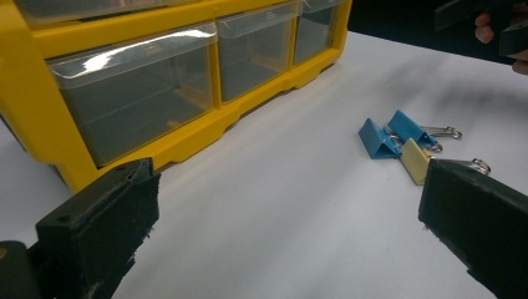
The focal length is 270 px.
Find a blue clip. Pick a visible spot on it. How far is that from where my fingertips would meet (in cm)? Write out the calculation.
Where the fingertips would meet: at (286, 167), depth ≈ 11.4 cm
Blue clip: at (381, 147), depth ≈ 25.9 cm
Ahead = object depth - fingertip depth = 25.9 - 11.4 = 14.5 cm
Right of the fingertips ≈ 10.3 cm
Down from the fingertips ≈ -0.9 cm
Total distance = sqrt(ahead^2 + right^2 + down^2) = sqrt(14.5^2 + 10.3^2 + (-0.9)^2) = 17.8 cm
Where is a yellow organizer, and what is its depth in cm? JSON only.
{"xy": [120, 95], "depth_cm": 18.2}
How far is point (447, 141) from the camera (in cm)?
28.1
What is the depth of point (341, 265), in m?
0.174
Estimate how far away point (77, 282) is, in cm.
5.8
